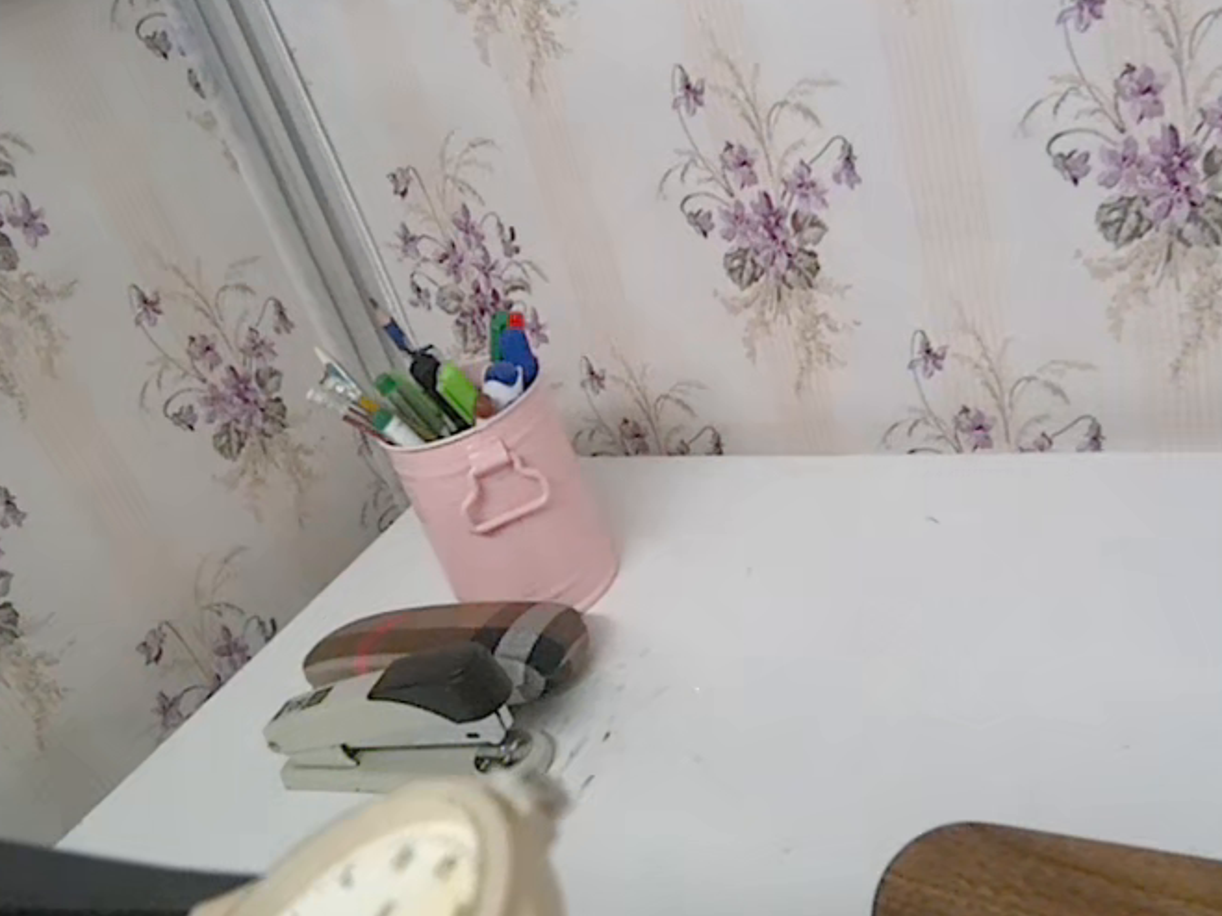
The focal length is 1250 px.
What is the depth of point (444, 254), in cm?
82.5
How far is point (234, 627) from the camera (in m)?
0.825
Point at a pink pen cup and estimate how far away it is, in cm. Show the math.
Position in the image: (496, 484)
Endpoints: (434, 550), (586, 485)
Size in pixels = √((586 − 434)² + (550 − 485)²) = 165 px
True size ≈ 8.3 cm
Depth = focal length × true size / size in pixels = 1250 × 8.3 / 165 = 62.9 cm
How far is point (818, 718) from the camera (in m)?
0.530
